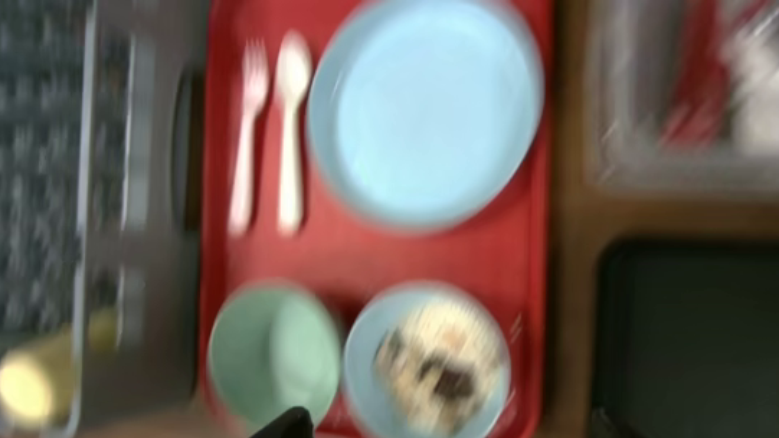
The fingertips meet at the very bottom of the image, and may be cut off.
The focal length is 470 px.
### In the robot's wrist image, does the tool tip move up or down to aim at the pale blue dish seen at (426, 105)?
Up in the wrist-cam view.

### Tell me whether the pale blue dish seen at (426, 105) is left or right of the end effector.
Should be left.

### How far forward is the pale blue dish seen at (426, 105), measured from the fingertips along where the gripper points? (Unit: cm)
Approximately 30.7 centimeters.

